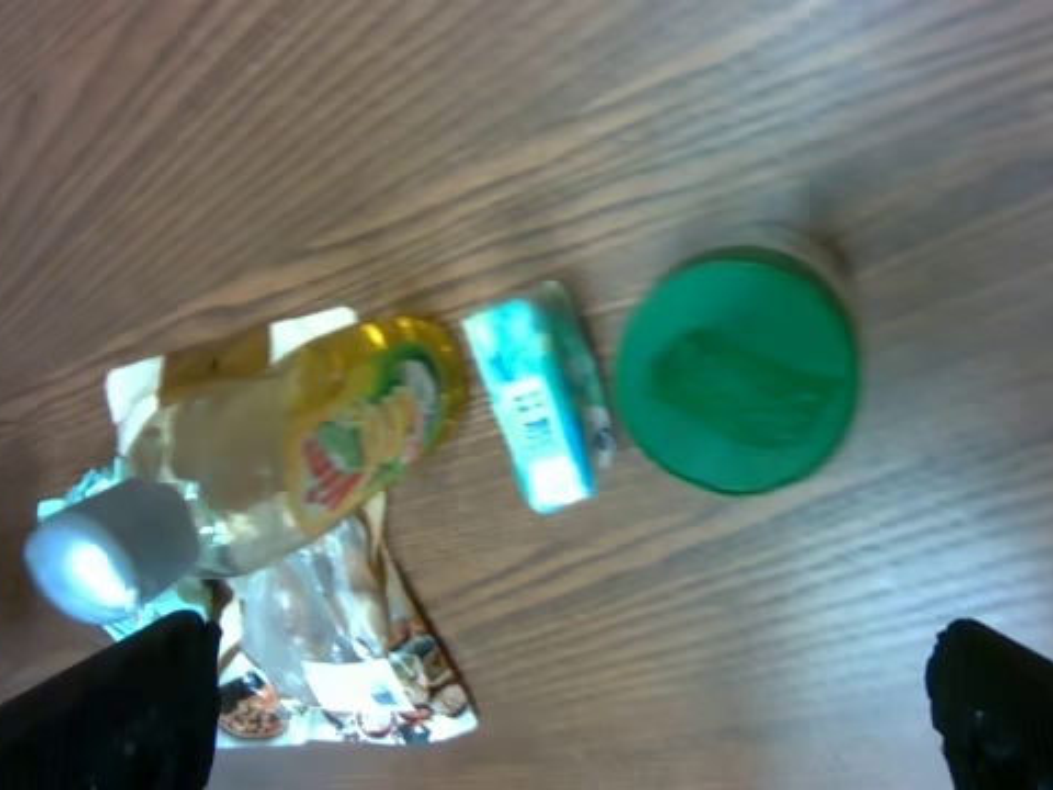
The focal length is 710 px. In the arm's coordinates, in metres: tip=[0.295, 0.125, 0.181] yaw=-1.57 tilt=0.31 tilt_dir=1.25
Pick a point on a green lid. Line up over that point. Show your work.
Green lid: pixel (738, 354)
Spot straight below the gripper: (709, 398)
Gap right in the picture ≈ 0.007 m
Gap up in the picture ≈ 0.012 m
Picture right, in the arm's axes = (cos(yaw), sin(yaw)) = (cos(-1.57), sin(-1.57)) = (0.001, -1.000)
Picture up, in the arm's axes = (-sin(yaw), cos(yaw)) = (1.000, 0.001)
Move = gap right × picture right + gap up × picture up = 0.007 × (0.001, -1.000) + 0.012 × (1.000, 0.001) = (0.012, -0.007) m
Target = tip + move = (0.295, 0.125) + (0.012, -0.007) = (0.307, 0.118) m
Distance to move = √(0.012² + (-0.007)²) = 0.014 m
Already lined up (within 0.02 m)? 0.014 < 0.02, so yes
